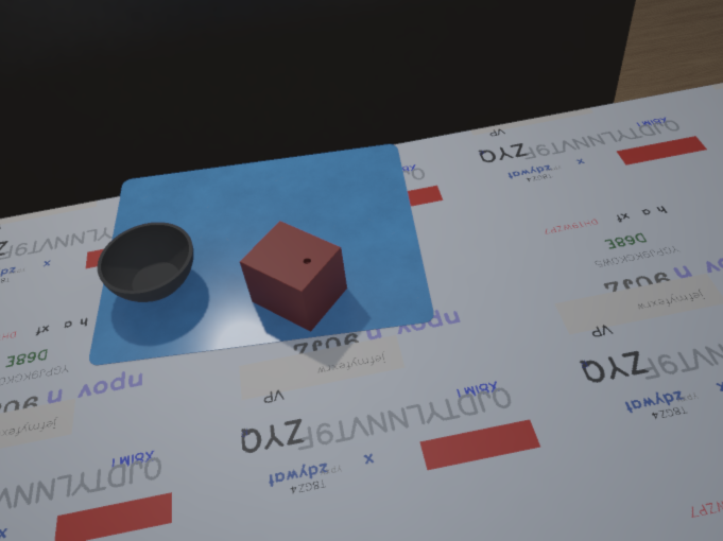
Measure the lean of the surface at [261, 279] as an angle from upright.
Around 1°.
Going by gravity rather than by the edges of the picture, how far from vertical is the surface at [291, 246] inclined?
Around 90°.
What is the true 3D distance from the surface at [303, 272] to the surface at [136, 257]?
Around 21.6 cm.
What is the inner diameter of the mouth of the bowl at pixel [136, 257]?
Around 9.4 cm.
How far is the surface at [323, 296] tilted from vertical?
Around 0°.
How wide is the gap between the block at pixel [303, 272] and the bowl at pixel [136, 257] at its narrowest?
Around 6.2 cm.
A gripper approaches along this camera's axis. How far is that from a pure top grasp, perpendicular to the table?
Around 41°.
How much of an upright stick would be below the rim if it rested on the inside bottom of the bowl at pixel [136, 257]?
Around 3.9 cm.
